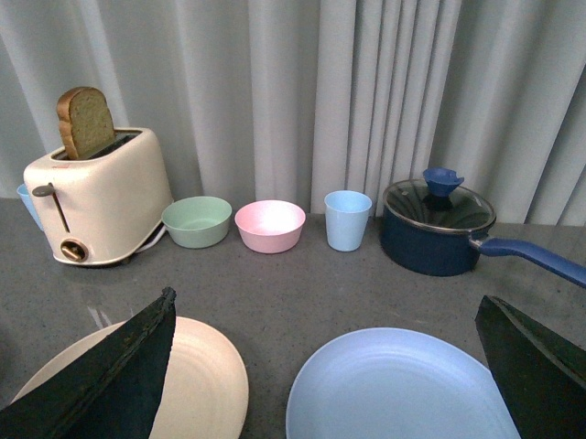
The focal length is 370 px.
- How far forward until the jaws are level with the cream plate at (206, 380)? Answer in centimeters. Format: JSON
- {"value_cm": 17.4}
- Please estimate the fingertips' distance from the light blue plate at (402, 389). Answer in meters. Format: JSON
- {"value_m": 0.336}
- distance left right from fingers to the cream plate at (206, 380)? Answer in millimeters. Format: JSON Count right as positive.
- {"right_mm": -100}
